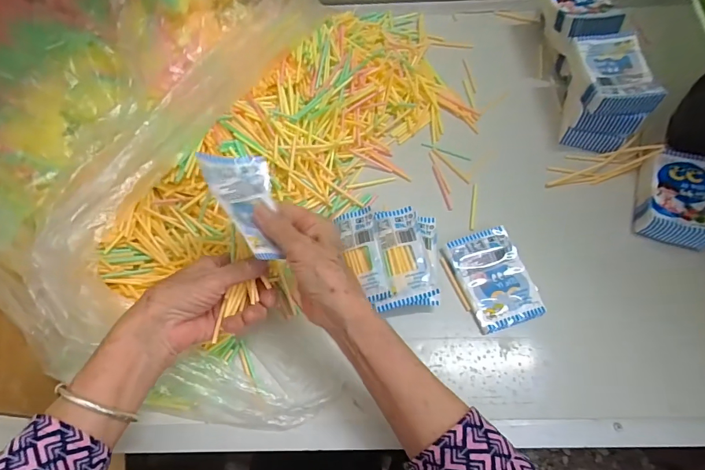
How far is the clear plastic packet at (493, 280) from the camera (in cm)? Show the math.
Opposite edges: (469, 234), (515, 325)
True size ≈ 10.9 cm
Apparent size = √((515 - 469)² + (325 - 234)²) = 102 px
Focal length ≈ 400 px
Distance from the camera = focal length · true size / apparent size = 400 · 10.9 / 102 = 42.7 cm
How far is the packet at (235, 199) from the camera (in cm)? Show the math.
Opposite edges: (240, 157), (259, 260)
True size ≈ 8.7 cm
Apparent size = √((259 - 240)² + (260 - 157)²) = 105 px
Distance from the camera = focal length · true size / apparent size = 400 · 8.7 / 105 = 33.1 cm
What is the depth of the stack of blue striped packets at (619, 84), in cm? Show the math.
Opposite edges: (612, 34), (612, 151)
True size ≈ 14.1 cm
Apparent size = 151 - 34 = 117 px
Distance from the camera = focal length · true size / apparent size = 400 · 14.1 / 117 = 48.2 cm
